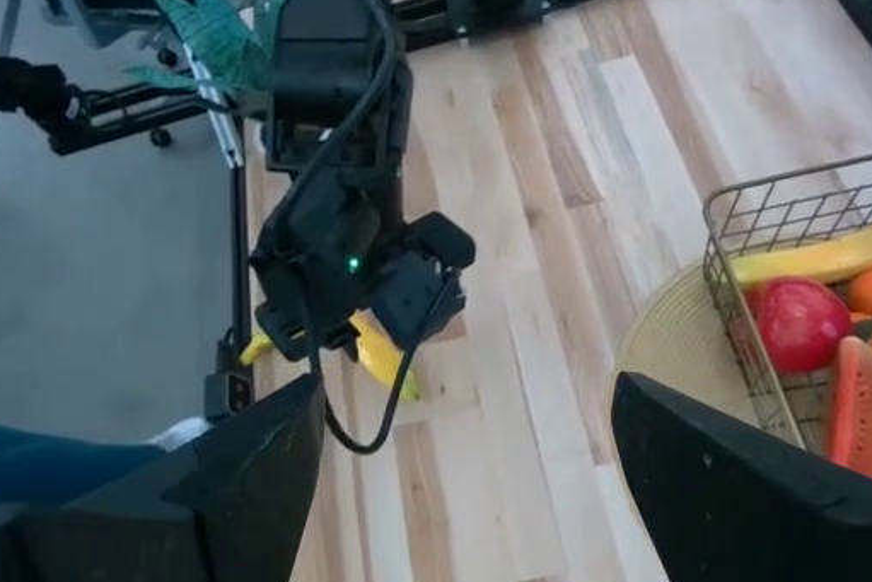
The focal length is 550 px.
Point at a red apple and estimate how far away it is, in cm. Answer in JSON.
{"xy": [799, 323], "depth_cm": 43.3}
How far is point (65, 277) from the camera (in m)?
1.852
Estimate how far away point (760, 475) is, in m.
0.066
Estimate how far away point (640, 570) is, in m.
0.455
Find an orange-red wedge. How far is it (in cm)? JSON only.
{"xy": [860, 408], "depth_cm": 39.6}
